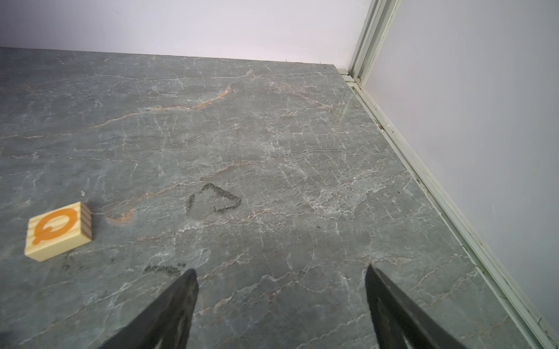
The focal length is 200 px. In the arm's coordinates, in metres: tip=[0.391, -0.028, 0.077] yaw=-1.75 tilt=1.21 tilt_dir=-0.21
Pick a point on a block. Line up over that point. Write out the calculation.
Block: at (59, 230)
Where the gripper would land: (273, 308)
Gap right in the picture ~ -0.158 m
Gap up in the picture ~ 0.037 m
Picture right, in the arm's axes = (cos(yaw), sin(yaw)) = (cos(-1.75), sin(-1.75)) = (-0.178, -0.984)
Picture up, in the arm's axes = (-sin(yaw), cos(yaw)) = (0.984, -0.178)
Move = gap right * picture right + gap up * picture up = -0.158 * (-0.178, -0.984) + 0.037 * (0.984, -0.178) = (0.065, 0.149) m
New position = tip + move = (0.391, -0.028) + (0.065, 0.149) = (0.456, 0.121) m
Distance to move = sqrt(0.065**2 + 0.149**2) = 0.163 m
Lined up before the move (within 0.02 m)? 0.163 >= 0.02, so no
